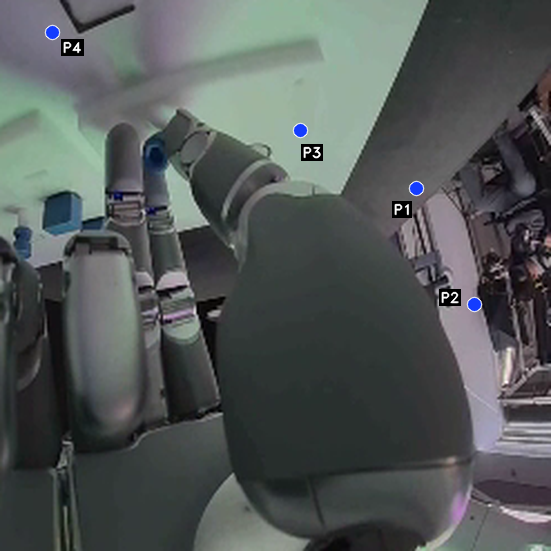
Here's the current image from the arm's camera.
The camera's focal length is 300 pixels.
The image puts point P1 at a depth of 324 millimeters.
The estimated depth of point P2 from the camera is 2663 millimeters.
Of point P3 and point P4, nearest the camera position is point P4.
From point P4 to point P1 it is 349 millimeters.
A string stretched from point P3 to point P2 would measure 3187 millimeters.
